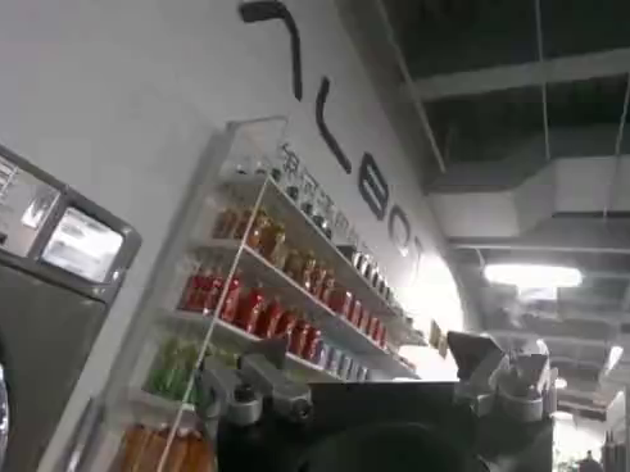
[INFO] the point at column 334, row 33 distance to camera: 3.04 m
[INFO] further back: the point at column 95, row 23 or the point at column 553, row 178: the point at column 553, row 178
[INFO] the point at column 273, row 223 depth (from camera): 2.05 m
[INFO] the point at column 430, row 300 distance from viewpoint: 5.30 m
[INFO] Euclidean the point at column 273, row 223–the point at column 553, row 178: 4.03 m
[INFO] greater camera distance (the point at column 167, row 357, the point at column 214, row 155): the point at column 214, row 155
